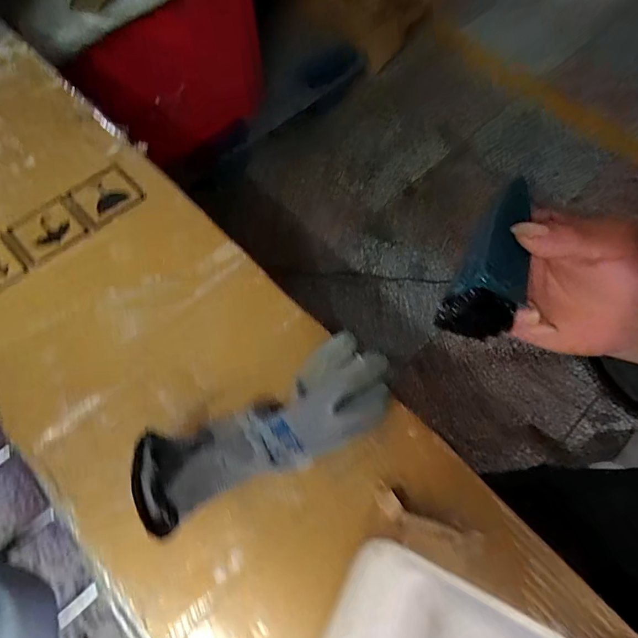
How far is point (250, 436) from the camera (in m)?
0.271
